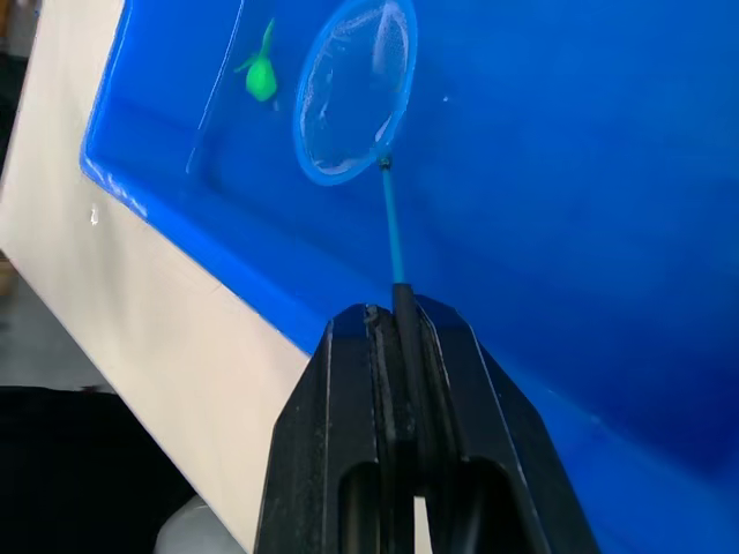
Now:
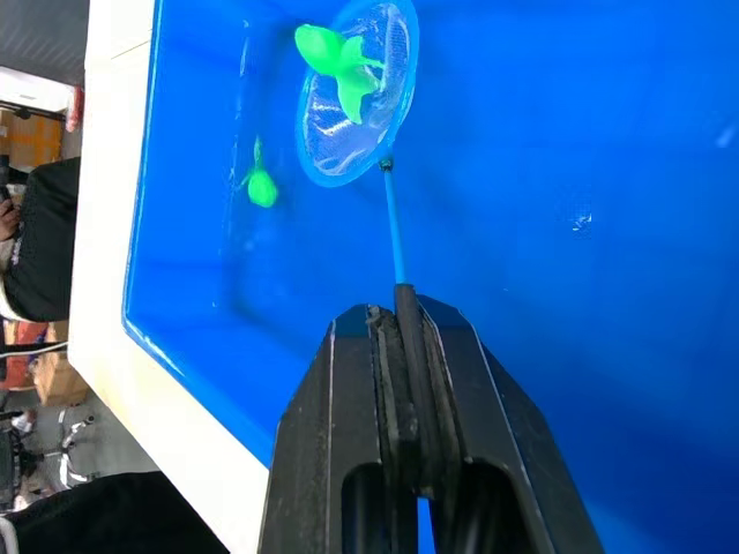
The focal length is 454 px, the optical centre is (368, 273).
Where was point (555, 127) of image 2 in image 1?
[581, 27]
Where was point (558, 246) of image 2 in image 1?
[561, 149]
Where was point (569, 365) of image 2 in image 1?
[551, 267]
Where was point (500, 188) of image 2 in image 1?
[512, 86]
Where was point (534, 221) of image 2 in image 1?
[540, 122]
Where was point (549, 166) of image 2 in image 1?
[566, 68]
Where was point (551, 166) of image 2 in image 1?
[569, 68]
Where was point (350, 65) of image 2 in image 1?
out of view
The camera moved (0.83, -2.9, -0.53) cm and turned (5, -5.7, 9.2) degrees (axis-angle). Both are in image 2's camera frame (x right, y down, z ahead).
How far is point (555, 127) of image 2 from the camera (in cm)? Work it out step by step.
Match in image 1: (581, 27)
Lens distortion: small
Without the rotation = (581, 27) rotated by (-5, 5.7, -9.2) degrees = (587, 32)
Parallax in y = 32 - 127 = -95 px
Pixels from centre = 32 - 273 = -241 px
Depth = (focal length · move down - pixels from centre · move ahead) / parallax = (454 · (-2.9) - (-241) · (-0.53)) / (-95) = (-1316.6 - 127.73) / (-95) = -1444.33 / (-95) = 15.2 cm
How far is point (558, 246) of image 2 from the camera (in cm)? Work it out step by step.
Match in image 1: (561, 149)
Lens distortion: small
Without the rotation = (561, 149) rotated by (-5, 5.7, -9.2) degrees = (591, 153)
Parallax in y = 153 - 246 = -93 px
Pixels from centre = 153 - 273 = -120 px
Depth = (focal length · move down - pixels from centre · move ahead) / parallax = (454 · (-2.9) - (-120) · (-0.53)) / (-93) = (-1316.6 - 63.6) / (-93) = -1380.2 / (-93) = 14.8 cm
